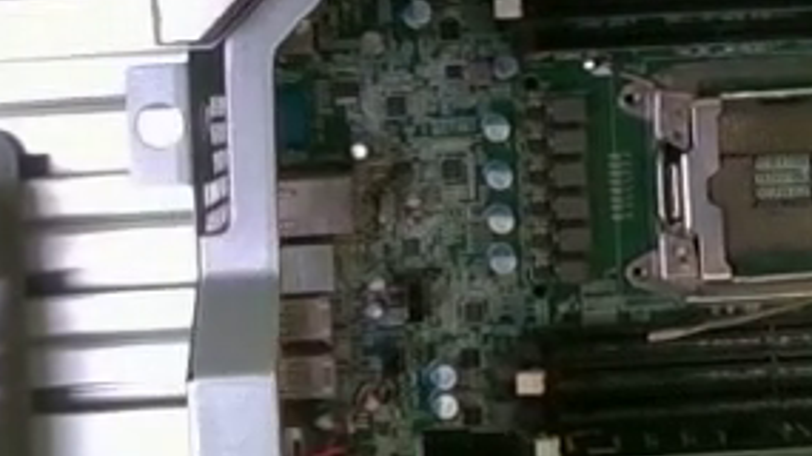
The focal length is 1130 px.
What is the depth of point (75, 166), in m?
0.378
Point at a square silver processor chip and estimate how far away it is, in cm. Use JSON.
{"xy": [784, 158], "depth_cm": 35.8}
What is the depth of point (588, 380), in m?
0.355
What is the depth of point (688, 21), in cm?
35.5
